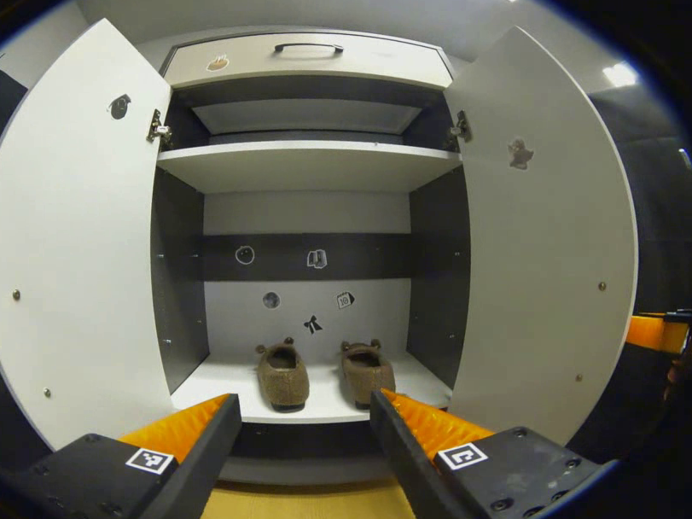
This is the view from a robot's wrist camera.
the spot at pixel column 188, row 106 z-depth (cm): 39.3
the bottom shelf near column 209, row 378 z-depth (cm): 43.7
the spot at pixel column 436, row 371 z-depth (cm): 48.5
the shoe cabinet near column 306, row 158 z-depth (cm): 41.6
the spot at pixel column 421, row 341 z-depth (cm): 56.9
